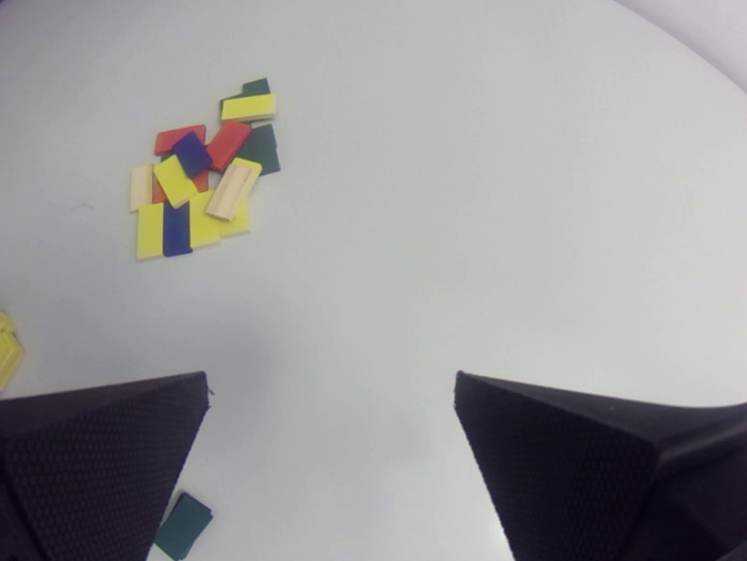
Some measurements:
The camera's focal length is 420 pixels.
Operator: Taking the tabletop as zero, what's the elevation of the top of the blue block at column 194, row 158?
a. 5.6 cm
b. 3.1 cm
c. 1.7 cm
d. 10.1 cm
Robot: c.
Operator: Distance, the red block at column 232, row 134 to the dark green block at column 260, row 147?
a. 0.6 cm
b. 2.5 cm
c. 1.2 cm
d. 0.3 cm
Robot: b.
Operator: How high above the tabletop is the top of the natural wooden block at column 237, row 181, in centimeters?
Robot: 1.6 cm
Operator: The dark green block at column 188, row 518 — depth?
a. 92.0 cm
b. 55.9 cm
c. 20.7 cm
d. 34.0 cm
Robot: c.
